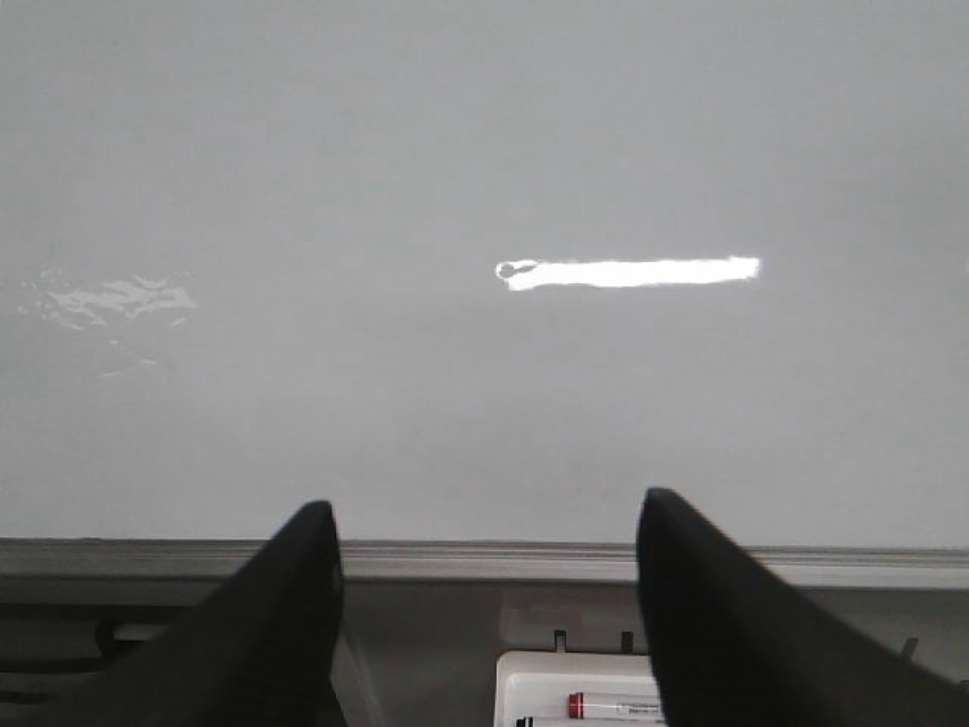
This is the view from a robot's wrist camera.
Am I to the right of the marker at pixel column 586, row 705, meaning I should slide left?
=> no
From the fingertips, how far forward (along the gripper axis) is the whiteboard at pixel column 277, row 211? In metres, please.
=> 0.256 m
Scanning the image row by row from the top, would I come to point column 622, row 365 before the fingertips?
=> yes
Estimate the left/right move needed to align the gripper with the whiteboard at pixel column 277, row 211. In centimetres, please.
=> 9.8 cm left
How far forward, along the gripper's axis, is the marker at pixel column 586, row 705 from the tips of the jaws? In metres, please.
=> 0.239 m
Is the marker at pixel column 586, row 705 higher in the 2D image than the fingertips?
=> no
